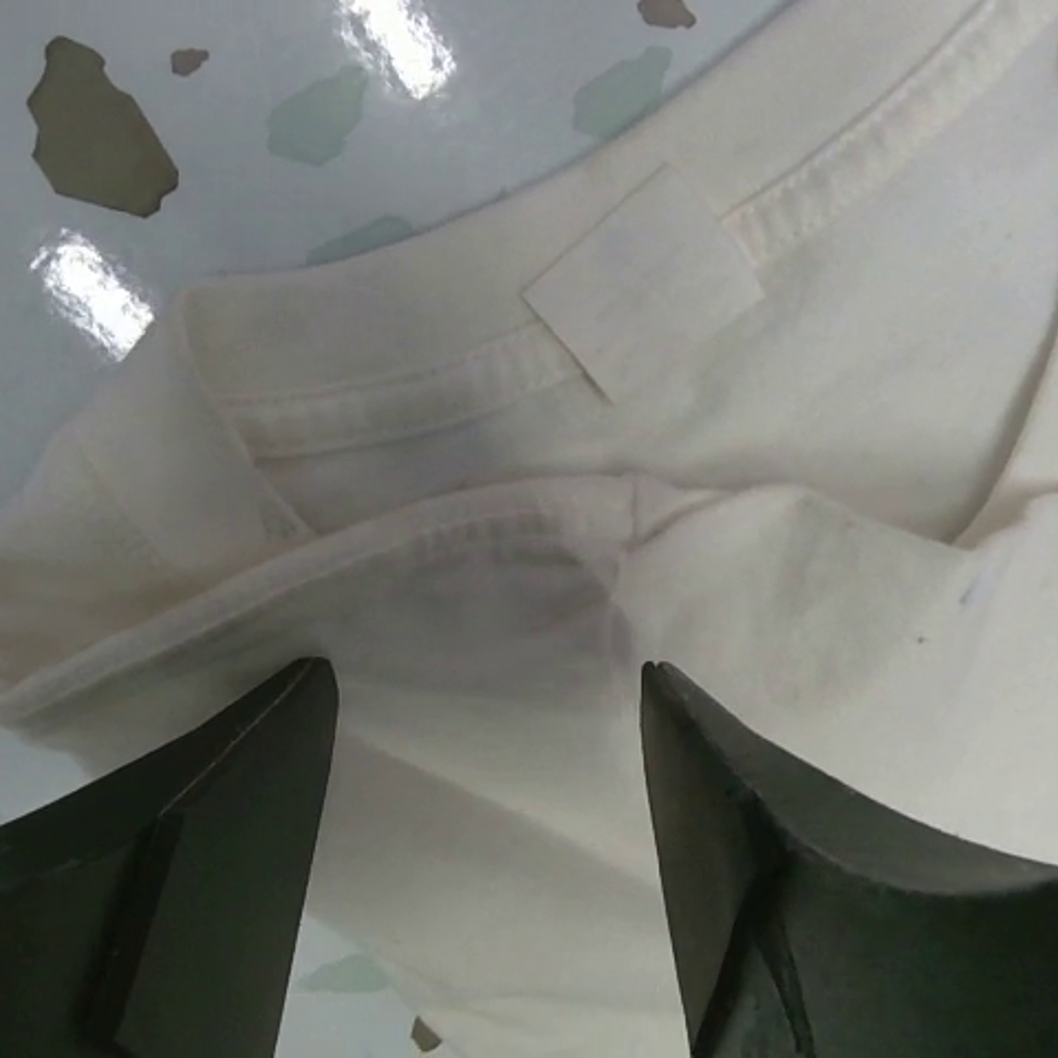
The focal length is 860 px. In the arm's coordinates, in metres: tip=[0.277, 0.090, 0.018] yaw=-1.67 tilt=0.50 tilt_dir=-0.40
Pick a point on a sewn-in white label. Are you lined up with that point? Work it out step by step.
Sewn-in white label: pixel (657, 276)
Where the gripper would land: (482, 667)
Offset right in the image ≈ 0.030 m
Offset up in the image ≈ 0.066 m
Image right, in the arm's axes = (cos(yaw), sin(yaw)) = (cos(-1.67), sin(-1.67)) = (-0.099, -0.995)
Image up, in the arm's axes = (-sin(yaw), cos(yaw)) = (0.995, -0.099)
Move = offset right * image right + offset up * image up = 0.030 * (-0.099, -0.995) + 0.066 * (0.995, -0.099) = (0.063, -0.036) m
Goal = tip + move = (0.277, 0.090) + (0.063, -0.036) = (0.340, 0.054) m
Distance to move = sqrt(0.063^2 + (-0.036)^2) = 0.073 m
Lined up (within 0.02 m)? 0.073 >= 0.02, so no
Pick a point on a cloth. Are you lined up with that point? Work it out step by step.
Cloth: pixel (814, 402)
Where the gripper would land: (482, 667)
Offset right in the image ≈ 0.060 m
Offset up in the image ≈ 0.045 m
Image right, in the arm's axes = (cos(yaw), sin(yaw)) = (cos(-1.67), sin(-1.67)) = (-0.099, -0.995)
Image up, in the arm's axes = (-sin(yaw), cos(yaw)) = (0.995, -0.099)
Move = offset right * image right + offset up * image up = 0.060 * (-0.099, -0.995) + 0.045 * (0.995, -0.099) = (0.039, -0.064) m
Goal = tip + move = (0.277, 0.090) + (0.039, -0.064) = (0.316, 0.026) m
Distance to move = sqrt(0.039^2 + (-0.064)^2) = 0.075 m
Lined up (within 0.02 m)? 0.075 >= 0.02, so no
